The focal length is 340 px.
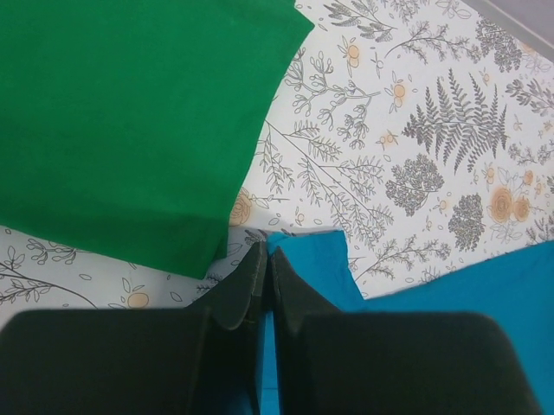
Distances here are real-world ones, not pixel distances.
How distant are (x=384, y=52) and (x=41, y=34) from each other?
0.819 ft

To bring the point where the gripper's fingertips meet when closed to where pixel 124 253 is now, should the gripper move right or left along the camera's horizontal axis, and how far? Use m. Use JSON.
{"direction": "left", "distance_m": 0.088}

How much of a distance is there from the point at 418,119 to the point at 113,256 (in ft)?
0.92

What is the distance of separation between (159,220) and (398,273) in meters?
0.22

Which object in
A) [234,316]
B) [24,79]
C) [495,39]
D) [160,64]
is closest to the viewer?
[234,316]

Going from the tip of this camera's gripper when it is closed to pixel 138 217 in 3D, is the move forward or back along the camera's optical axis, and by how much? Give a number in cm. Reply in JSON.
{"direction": "forward", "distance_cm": 5.5}

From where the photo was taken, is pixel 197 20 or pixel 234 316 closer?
pixel 234 316

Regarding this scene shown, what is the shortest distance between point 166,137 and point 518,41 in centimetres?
39.8

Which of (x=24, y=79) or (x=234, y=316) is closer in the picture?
(x=234, y=316)

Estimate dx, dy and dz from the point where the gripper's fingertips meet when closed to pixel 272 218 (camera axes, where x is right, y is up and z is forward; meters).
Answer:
(0.003, 0.012, 0.107)

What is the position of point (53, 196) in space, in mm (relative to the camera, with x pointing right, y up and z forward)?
(-119, 8, 185)

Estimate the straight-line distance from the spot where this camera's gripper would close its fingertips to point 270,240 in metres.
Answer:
0.10

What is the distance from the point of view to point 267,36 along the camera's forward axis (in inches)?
8.81

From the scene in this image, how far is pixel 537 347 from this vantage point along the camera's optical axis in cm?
44.3

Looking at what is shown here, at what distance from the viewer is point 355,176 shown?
28.7 centimetres

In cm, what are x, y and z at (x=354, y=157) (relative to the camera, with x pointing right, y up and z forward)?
(7.1, 4.4, 28.5)

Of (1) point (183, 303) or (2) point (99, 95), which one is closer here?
(2) point (99, 95)

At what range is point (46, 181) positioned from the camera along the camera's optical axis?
18.2 centimetres

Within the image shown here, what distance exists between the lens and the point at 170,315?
3.3 cm

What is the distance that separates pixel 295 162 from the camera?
26.1cm

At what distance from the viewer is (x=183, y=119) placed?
208 mm

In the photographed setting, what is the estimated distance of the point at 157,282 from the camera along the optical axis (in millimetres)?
225

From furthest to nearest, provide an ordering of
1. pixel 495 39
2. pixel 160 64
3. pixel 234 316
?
pixel 495 39 > pixel 160 64 > pixel 234 316

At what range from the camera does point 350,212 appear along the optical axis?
28.7 centimetres

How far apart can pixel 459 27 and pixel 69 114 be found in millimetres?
349

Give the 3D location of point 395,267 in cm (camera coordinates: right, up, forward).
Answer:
(11.7, -5.3, 31.6)

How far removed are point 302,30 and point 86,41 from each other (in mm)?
134
